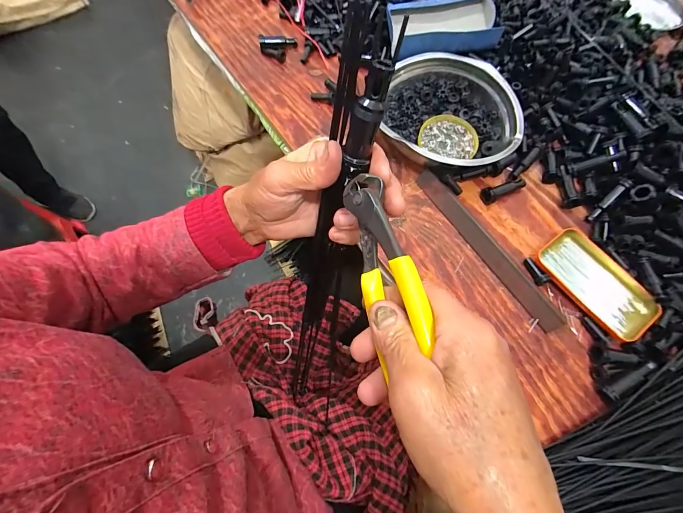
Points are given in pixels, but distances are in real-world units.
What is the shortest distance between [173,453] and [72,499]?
0.242ft

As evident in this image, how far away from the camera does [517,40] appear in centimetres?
53.4

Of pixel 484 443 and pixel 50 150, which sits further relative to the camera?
pixel 50 150

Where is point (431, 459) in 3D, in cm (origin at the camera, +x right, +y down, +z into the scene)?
(3.7, 8.4, 13.9)

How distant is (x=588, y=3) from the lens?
0.615 metres

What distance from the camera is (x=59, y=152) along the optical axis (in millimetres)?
1549

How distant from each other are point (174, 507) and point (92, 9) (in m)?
2.892

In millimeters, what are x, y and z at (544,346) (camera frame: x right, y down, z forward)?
(250, 111, 416)

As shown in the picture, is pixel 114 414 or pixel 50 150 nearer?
pixel 114 414

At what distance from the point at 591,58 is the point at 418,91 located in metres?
0.260

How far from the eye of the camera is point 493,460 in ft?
0.427

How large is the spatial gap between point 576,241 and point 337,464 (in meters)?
0.446

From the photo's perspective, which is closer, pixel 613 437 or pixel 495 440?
pixel 495 440

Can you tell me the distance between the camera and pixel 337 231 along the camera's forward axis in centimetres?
25.9

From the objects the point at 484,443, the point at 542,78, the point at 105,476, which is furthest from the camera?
the point at 542,78

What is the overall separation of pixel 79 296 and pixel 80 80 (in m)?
1.979

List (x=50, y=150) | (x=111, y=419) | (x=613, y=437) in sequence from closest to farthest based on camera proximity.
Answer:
(x=111, y=419)
(x=613, y=437)
(x=50, y=150)

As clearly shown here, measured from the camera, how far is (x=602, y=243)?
0.454 metres

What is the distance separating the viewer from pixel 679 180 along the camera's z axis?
1.444 feet

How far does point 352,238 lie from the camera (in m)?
0.266

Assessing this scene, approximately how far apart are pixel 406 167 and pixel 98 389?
455 mm

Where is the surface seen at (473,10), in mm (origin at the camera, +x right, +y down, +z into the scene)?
(220, -412, 565)

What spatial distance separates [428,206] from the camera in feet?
1.602
